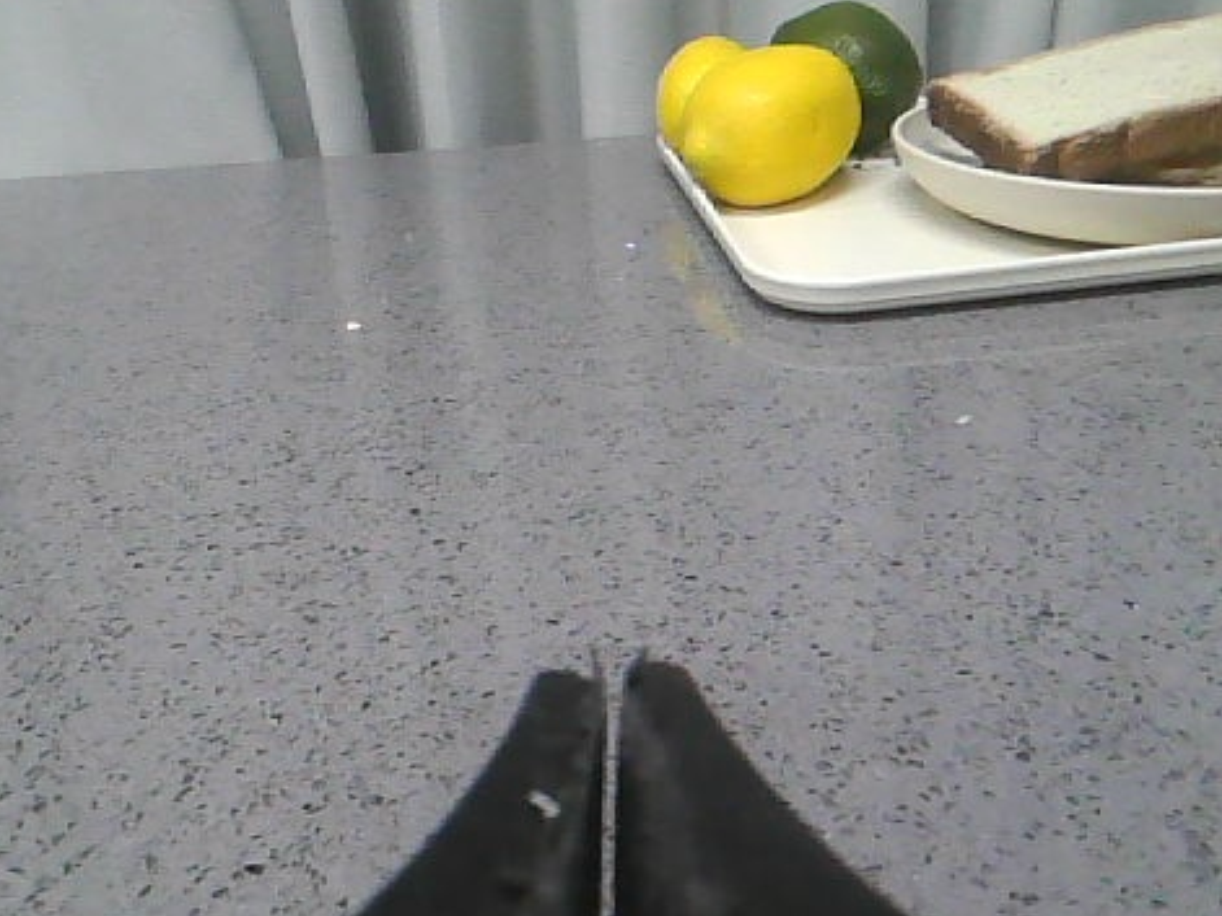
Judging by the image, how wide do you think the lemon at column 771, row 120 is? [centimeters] 7.5 centimeters
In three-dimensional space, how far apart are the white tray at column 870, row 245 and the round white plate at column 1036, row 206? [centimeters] 6.1 centimeters
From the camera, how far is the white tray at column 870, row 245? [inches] 18.9 inches
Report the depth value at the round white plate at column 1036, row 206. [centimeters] 44.6 centimeters
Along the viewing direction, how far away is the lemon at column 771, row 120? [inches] 19.8 inches
